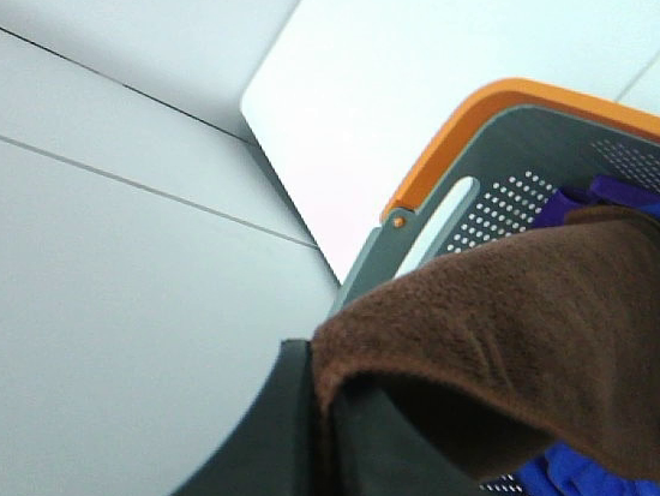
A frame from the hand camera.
Operator: I'm trying to figure out how much farther back the surface at 179,6 is than the surface at 211,359. Any idea? I need it in cm.
Robot: 42.2cm
Operator: What's the distance to the surface at 346,249 from the camera position? I need it in cm.
Robot: 75.2cm
Operator: What distance is the surface at 202,17 from the camera at? I need it in cm.
Robot: 93.6cm
